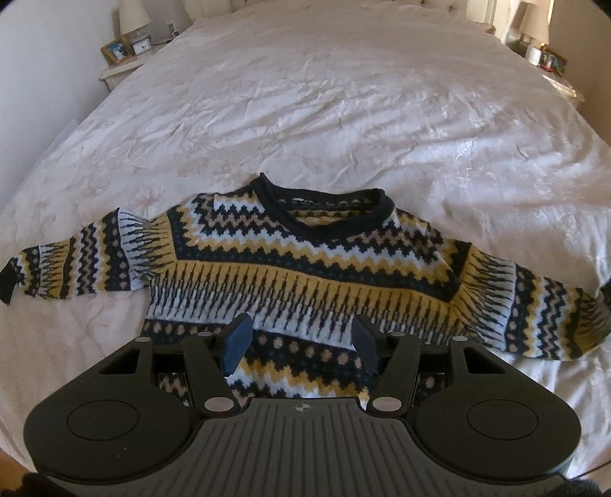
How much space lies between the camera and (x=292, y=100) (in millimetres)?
537

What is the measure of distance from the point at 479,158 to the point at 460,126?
10.6cm

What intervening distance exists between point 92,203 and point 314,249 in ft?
1.39

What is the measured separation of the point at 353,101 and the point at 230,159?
0.29 meters

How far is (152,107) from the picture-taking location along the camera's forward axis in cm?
58.3

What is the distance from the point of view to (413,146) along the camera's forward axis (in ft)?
1.43

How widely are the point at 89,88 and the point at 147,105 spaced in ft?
3.76

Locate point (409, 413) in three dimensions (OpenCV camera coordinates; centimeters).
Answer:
(2.6, 3.8, 5.8)

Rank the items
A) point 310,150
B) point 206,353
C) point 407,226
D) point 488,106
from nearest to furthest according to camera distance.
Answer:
point 206,353 < point 407,226 < point 310,150 < point 488,106

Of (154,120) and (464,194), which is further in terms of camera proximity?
(154,120)

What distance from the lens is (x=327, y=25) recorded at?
0.82 meters

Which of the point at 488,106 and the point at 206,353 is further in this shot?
the point at 488,106

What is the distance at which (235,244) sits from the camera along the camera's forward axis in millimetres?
352

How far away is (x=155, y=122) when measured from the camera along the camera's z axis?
1.767 feet

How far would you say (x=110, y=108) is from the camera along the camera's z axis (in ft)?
2.03

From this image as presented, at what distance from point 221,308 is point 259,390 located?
0.322ft

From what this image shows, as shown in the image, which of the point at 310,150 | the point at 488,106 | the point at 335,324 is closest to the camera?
the point at 335,324

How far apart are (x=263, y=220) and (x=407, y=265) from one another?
0.19m

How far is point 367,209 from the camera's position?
1.182 ft

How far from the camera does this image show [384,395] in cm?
6.5

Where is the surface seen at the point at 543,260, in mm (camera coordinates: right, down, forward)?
(347, 7, 301)

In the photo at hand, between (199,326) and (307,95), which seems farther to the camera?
(307,95)

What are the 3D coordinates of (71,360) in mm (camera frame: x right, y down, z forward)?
(-320, 144, 274)
